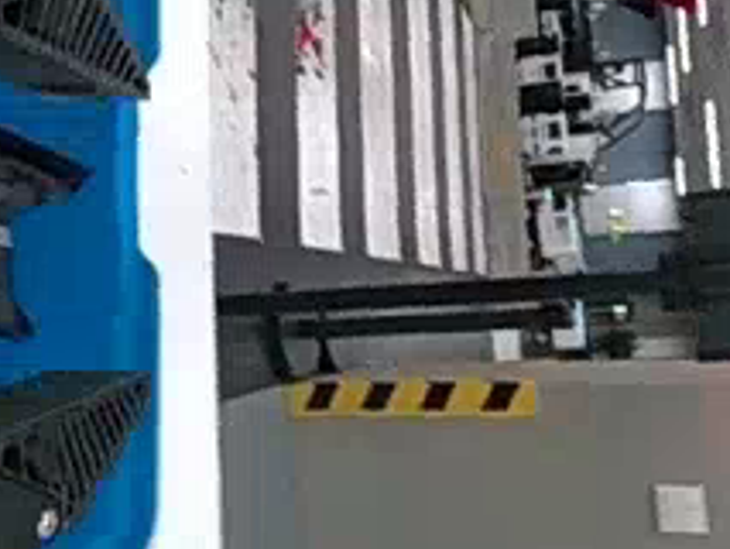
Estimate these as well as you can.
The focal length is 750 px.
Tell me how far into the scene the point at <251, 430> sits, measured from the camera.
216.8 cm
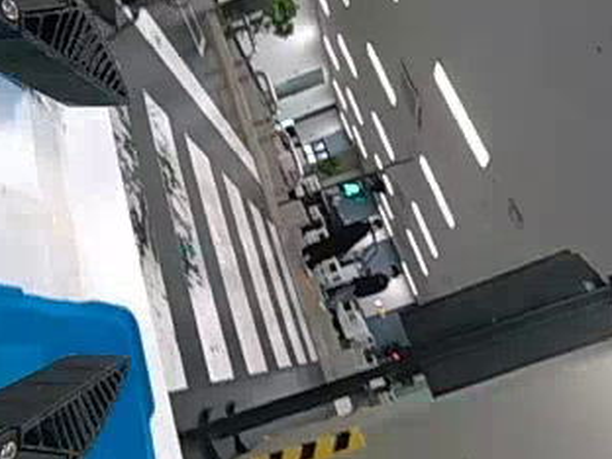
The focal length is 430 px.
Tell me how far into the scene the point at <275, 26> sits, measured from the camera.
822.8 cm
